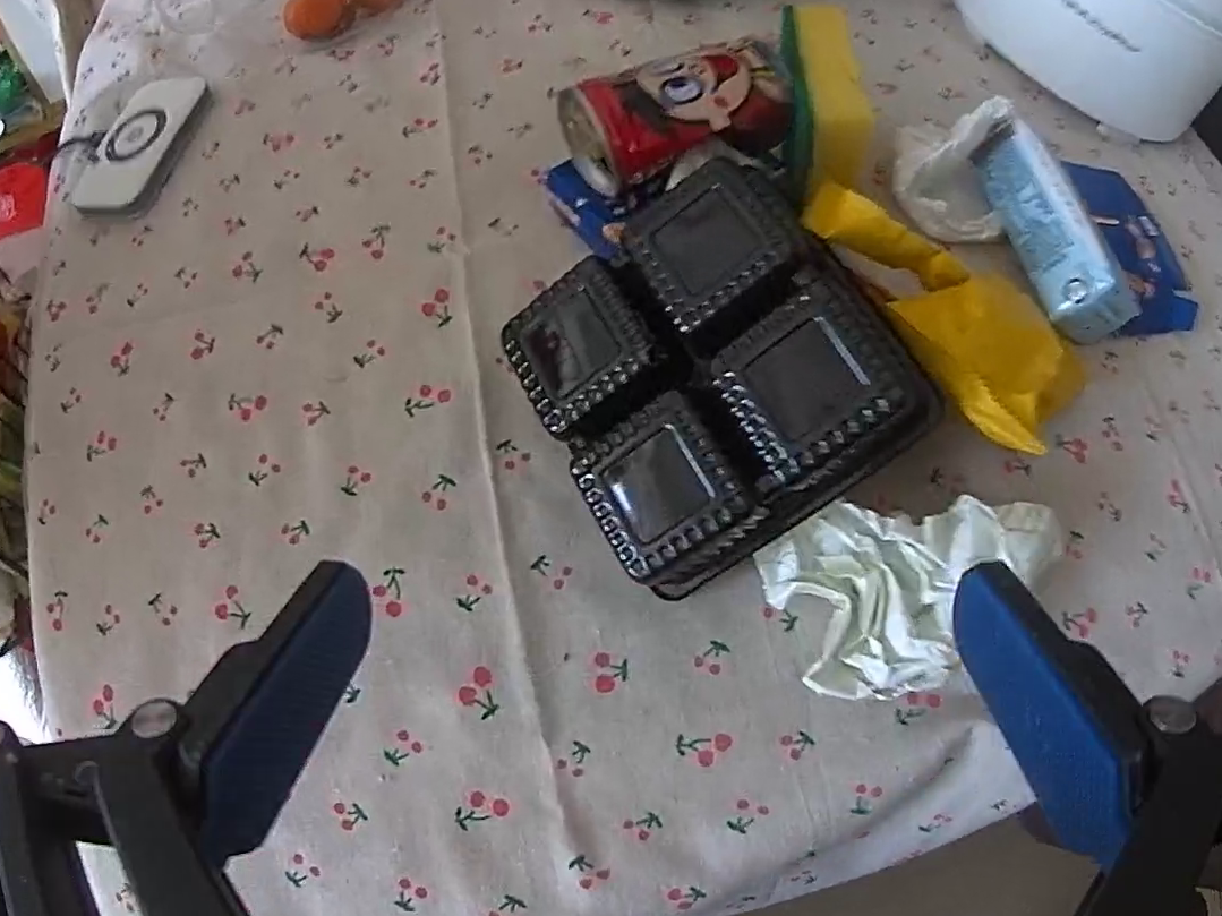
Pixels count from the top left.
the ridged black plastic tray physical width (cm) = 10.5
